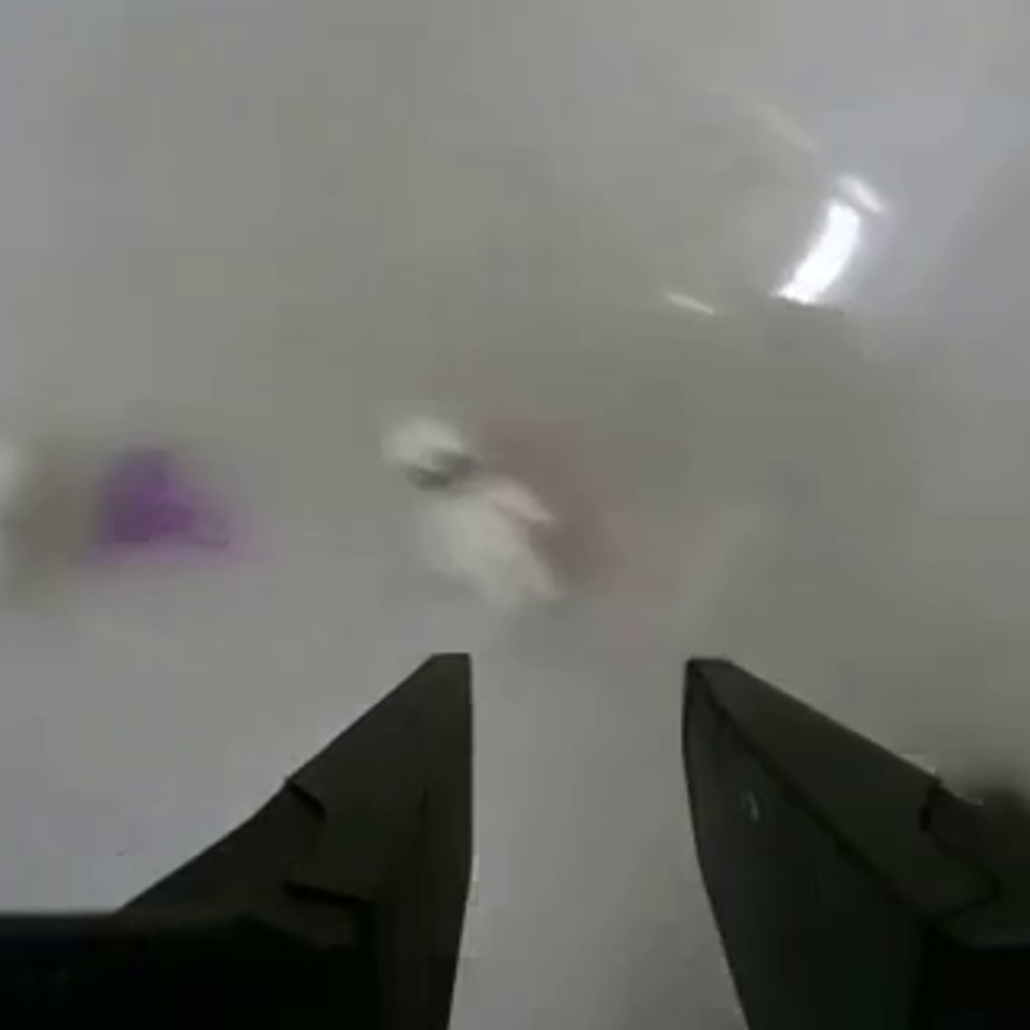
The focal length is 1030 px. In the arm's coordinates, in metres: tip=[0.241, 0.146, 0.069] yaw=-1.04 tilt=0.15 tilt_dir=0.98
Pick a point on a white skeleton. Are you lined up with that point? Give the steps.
White skeleton: pixel (489, 518)
Spot straight below the gripper: (575, 540)
Error right in the image ≈ -0.015 m
Error up in the image ≈ 0.006 m
Image right, in the arm's axes = (cos(yaw), sin(yaw)) = (cos(-1.04), sin(-1.04)) = (0.506, -0.862)
Image up, in the arm's axes = (-sin(yaw), cos(yaw)) = (0.862, 0.506)
Move = error right · image right + error up · image up = -0.015 · (0.506, -0.862) + 0.006 · (0.862, 0.506) = (-0.002, 0.016) m
New position = tip + move = (0.241, 0.146) + (-0.002, 0.016) = (0.239, 0.162) m
Distance to move = √((-0.002)² + 0.016²) = 0.016 m
Lined up (within 0.02 m)? 0.016 < 0.02, so yes
